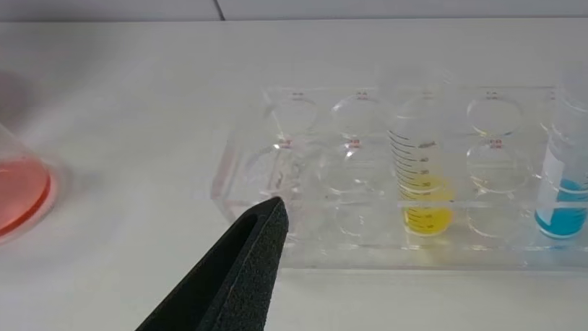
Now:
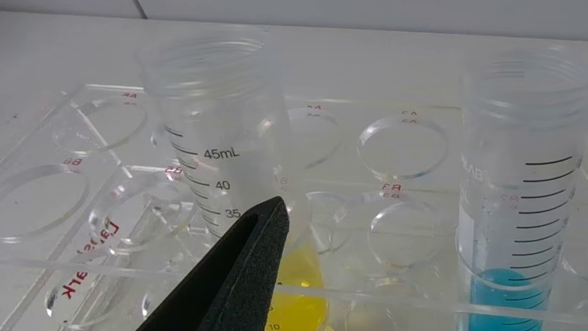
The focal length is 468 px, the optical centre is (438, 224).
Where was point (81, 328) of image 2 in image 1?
hidden
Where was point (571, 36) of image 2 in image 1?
[565, 17]
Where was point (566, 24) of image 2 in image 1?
[561, 8]
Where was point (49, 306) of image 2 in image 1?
hidden
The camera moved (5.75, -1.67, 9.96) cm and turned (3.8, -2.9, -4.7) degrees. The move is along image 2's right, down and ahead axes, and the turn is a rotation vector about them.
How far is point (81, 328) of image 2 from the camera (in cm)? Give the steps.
Same point in image 1: hidden, so can't triangulate
Estimated depth ≈ 20.1 cm
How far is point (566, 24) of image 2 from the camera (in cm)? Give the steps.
Same point in image 1: (561, 8)
Lens distortion: small
With the camera's turn undone = (561, 8) rotated by (-3.8, 2.9, 4.7) degrees = (599, 53)
Parallax in x = 599 − 566 = 33 px
Pixels from centre = 599 − 438 = 161 px
Depth = (focal length × move right − pixels from centre × move ahead) ÷ parallax = (468 × 5.75 − 161 × 9.96) ÷ 33 = (2691 − 1603.56) ÷ 33 = 1087.44 ÷ 33 = 33.0 cm
